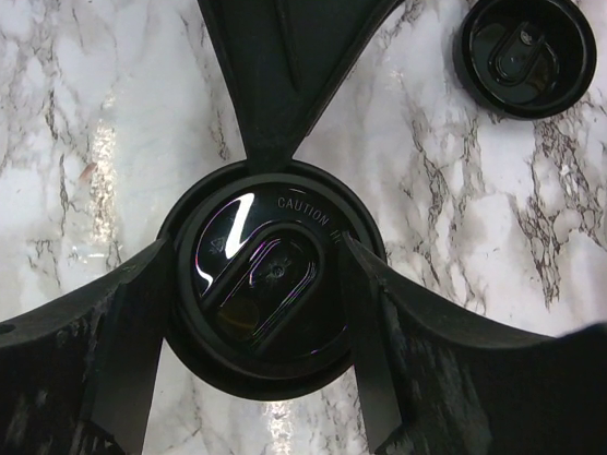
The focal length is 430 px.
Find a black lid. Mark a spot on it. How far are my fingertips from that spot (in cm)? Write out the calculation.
Where the fingertips would meet: at (255, 252), depth: about 14.9 cm
Black lid: at (525, 50), depth: about 28.9 cm
Ahead = object depth - fingertip depth = 28.9 - 14.9 = 14.0 cm
Right of the fingertips: about 17.9 cm
Down from the fingertips: about -11.8 cm
Total distance = sqrt(ahead^2 + right^2 + down^2) = sqrt(14.0^2 + 17.9^2 + (-11.8)^2) = 25.6 cm
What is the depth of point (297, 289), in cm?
14.7
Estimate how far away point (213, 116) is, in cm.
26.6
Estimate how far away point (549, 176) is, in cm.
28.5
